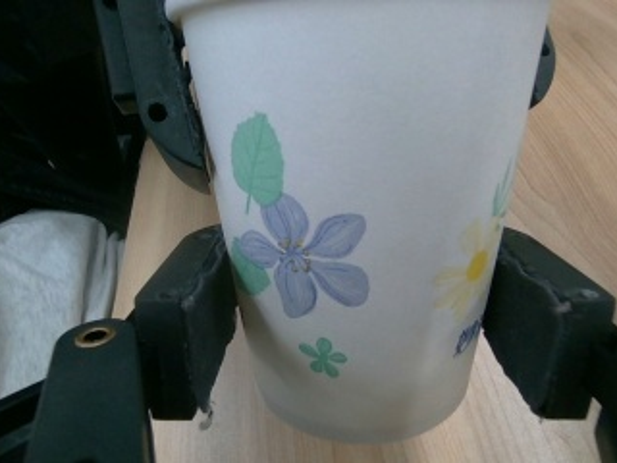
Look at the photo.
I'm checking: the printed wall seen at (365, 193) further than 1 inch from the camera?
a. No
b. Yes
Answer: b
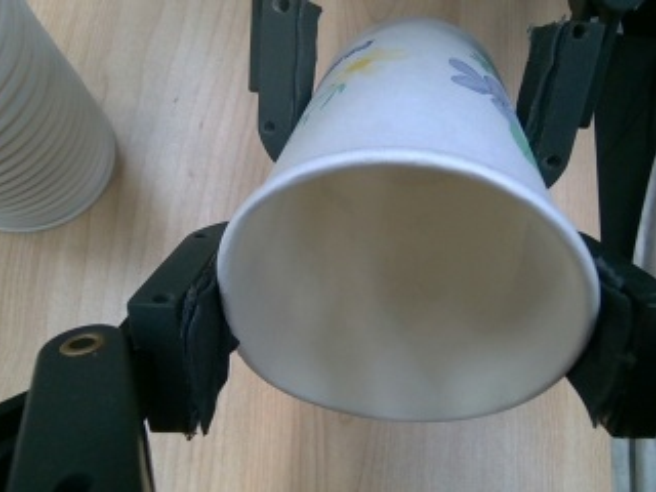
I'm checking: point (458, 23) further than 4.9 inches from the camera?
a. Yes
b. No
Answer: a
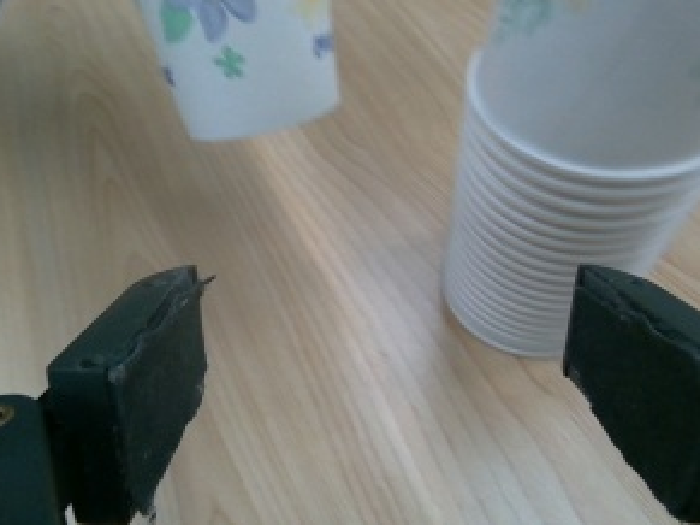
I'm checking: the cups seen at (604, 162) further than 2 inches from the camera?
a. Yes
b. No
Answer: a
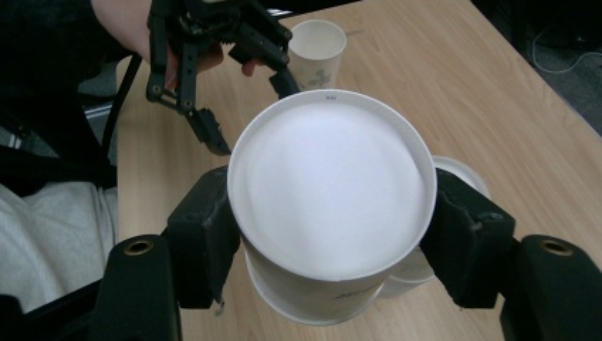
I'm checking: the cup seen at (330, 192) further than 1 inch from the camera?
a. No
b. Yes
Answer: b
